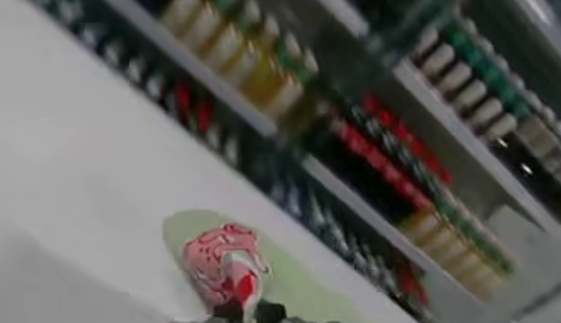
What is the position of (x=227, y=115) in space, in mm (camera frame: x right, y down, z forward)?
(-177, -147, 1517)

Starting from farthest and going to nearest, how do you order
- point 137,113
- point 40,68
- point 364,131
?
point 364,131, point 137,113, point 40,68

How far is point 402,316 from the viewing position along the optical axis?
69.7cm

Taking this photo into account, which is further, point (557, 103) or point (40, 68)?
point (557, 103)

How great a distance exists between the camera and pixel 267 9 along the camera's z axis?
1510mm

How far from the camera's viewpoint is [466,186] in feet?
6.18

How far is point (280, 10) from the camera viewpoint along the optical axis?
1523mm

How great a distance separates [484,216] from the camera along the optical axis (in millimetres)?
1935

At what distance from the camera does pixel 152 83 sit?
129.2 centimetres

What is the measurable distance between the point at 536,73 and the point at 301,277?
1502 mm

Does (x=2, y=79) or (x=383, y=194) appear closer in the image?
(x=2, y=79)

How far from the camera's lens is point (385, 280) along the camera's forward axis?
1.59m

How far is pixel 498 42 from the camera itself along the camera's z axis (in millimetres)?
1659

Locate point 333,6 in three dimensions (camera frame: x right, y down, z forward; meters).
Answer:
(0.133, -0.400, 1.265)

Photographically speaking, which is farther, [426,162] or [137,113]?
[426,162]

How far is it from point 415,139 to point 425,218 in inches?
10.08

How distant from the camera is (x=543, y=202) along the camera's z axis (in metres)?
1.59

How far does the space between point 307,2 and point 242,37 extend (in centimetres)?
36.2

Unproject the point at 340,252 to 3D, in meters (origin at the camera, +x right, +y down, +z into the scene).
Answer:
(0.188, 0.289, 1.491)

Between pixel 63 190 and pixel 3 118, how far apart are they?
73mm

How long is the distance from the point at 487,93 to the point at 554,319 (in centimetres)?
167.4

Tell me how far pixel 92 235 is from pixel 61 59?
241 millimetres

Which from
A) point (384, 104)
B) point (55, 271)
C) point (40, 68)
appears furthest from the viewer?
point (384, 104)
